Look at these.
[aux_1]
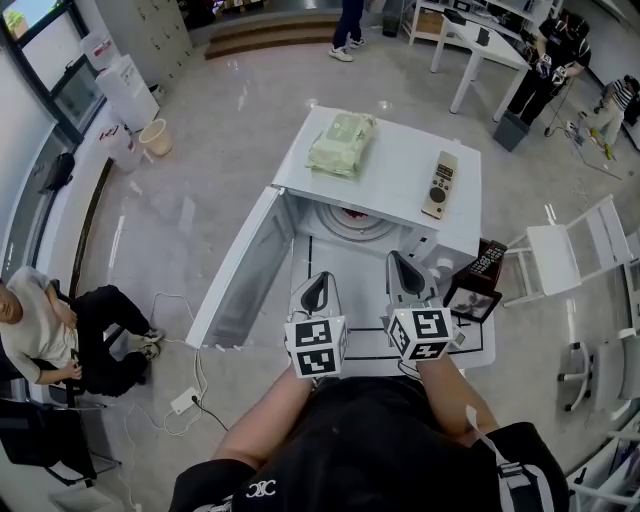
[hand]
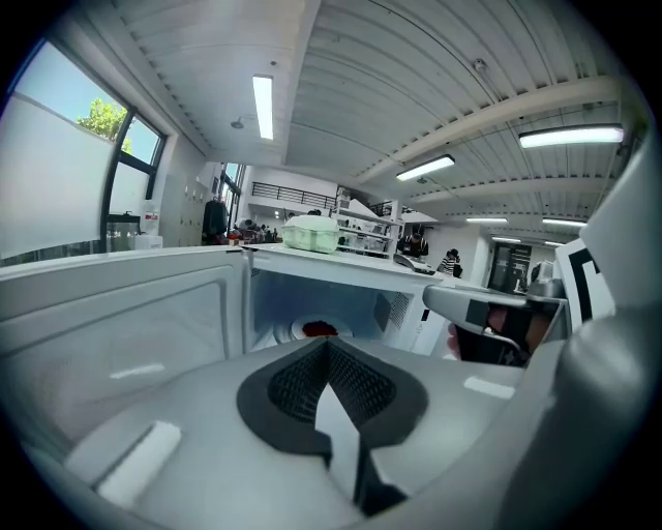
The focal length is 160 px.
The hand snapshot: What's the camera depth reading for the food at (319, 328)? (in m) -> 0.385 metres
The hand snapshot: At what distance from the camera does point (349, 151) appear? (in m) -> 2.661 metres
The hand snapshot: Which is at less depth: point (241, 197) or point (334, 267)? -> point (334, 267)
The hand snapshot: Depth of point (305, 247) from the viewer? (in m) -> 0.283 metres
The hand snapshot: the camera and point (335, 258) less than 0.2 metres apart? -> no
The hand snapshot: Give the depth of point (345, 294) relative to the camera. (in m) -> 0.527 metres
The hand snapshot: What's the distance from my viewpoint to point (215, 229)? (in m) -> 3.144 metres
